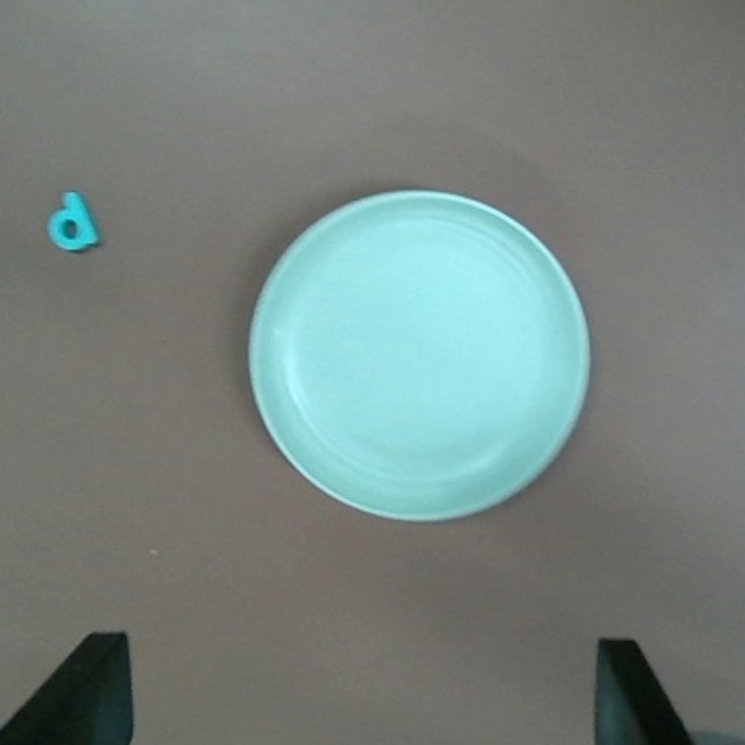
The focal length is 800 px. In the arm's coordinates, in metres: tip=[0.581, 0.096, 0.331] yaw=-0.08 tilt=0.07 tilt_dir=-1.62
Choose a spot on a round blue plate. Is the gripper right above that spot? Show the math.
Round blue plate: pixel (420, 344)
Going straight down, the gripper lands at: (398, 365)
Error right in the image ~ 0.013 m
Error up in the image ~ 0.013 m
Image right, in the arm's axes = (cos(yaw), sin(yaw)) = (cos(-0.08), sin(-0.08)) = (0.997, -0.080)
Image up, in the arm's axes = (-sin(yaw), cos(yaw)) = (0.080, 0.997)
Move = error right * image right + error up * image up = 0.013 * (0.997, -0.080) + 0.013 * (0.080, 0.997) = (0.014, 0.012) m
New position = tip + move = (0.581, 0.096) + (0.014, 0.012) = (0.595, 0.108) m
Length of the move = sqrt(0.014**2 + 0.012**2) = 0.018 m
Lined up (within 0.02 m)? 0.018 < 0.02, so yes
